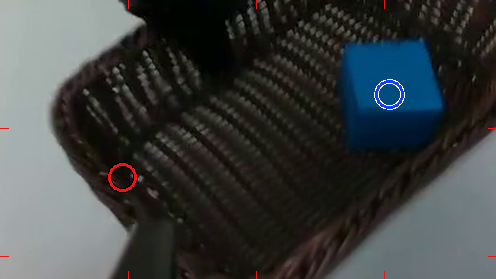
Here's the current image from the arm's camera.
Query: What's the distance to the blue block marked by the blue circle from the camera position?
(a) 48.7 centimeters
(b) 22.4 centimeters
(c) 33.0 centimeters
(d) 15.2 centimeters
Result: a
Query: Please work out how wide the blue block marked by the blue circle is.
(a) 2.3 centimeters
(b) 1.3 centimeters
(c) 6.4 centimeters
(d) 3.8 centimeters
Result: c
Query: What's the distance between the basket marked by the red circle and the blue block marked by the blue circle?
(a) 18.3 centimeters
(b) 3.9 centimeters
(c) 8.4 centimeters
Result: a
